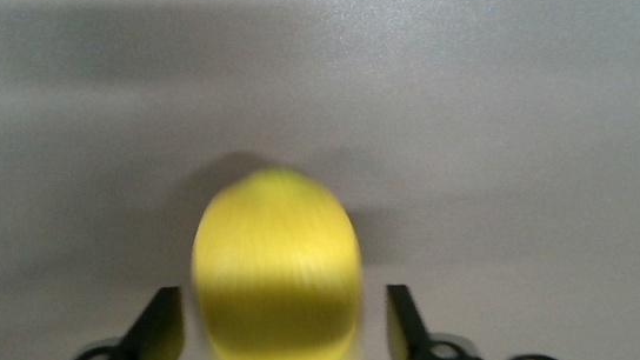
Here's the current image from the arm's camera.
> Tell me how far the end effector's fingertips are from the yellow lemon. Use millimeters.
18 mm.
